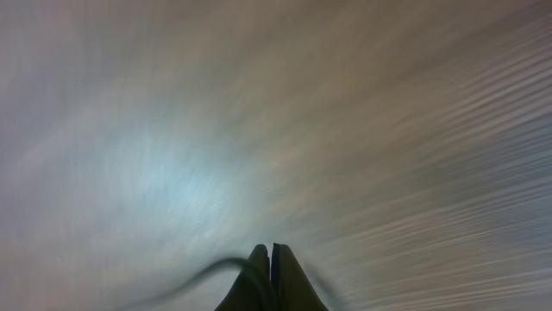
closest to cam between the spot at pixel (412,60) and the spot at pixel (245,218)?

The closer one is the spot at pixel (412,60).

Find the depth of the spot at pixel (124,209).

About 22.0 cm.

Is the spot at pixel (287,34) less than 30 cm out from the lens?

Yes

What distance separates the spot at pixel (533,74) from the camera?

I'd say 13.1 cm.

